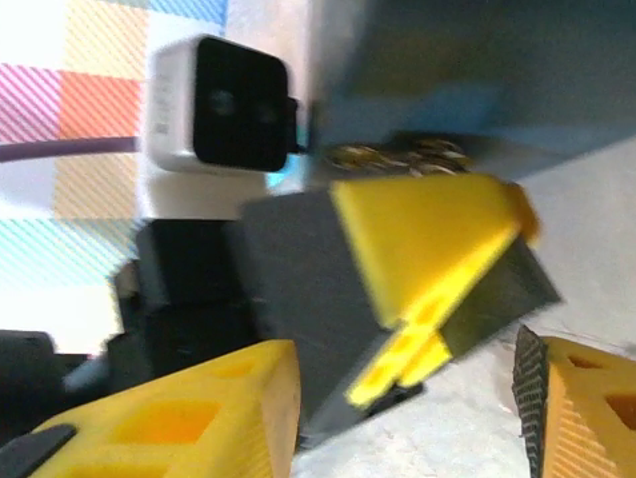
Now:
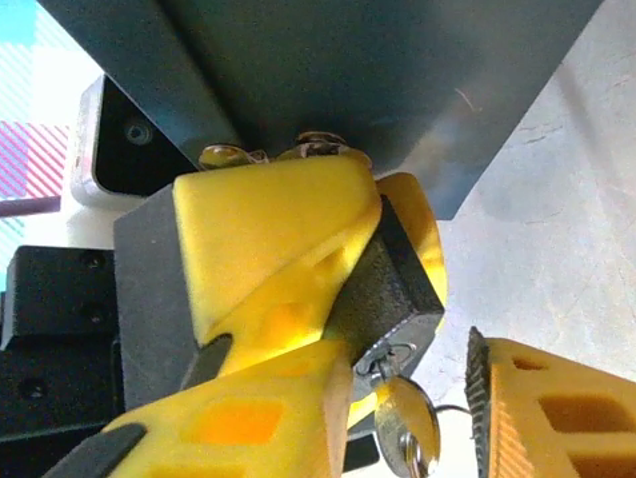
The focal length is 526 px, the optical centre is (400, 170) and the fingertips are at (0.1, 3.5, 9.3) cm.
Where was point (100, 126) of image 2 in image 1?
[195, 98]
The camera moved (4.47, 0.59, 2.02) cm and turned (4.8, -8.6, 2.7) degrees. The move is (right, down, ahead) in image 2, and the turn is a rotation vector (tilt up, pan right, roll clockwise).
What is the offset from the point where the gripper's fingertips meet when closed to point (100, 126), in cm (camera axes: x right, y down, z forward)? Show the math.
Match in image 1: (195, 98)
Lens distortion: small
With the camera's turn undone = (195, 98) rotated by (-4.8, 8.6, -2.7) degrees = (281, 152)
Parallax in x = 281 - 100 = 181 px
Pixels from centre = 281 - 400 = -119 px
Depth = (focal length · move right - pixels from centre · move ahead) / parallax = (526 · 4.47 - (-119) · 2.02) / 181 = (2351.22 - (-240.38)) / 181 = 2591.6 / 181 = 14.3 cm
Right of the camera = (x - centre x) · depth / focal length = (100 - 400) · 14.3 / 526 = -8.2 cm
Down from the camera = (y - centre y) · depth / focal length = (126 - 170) · 14.3 / 526 = -1.2 cm
From the fingertips = (right, down, depth) - fingertips = (-8.2, -1.2, 14.3) - (0.1, 3.5, 9.3) = (-8.3, -4.7, 5.0) cm
If I closed now, would that point be between the fingertips? no
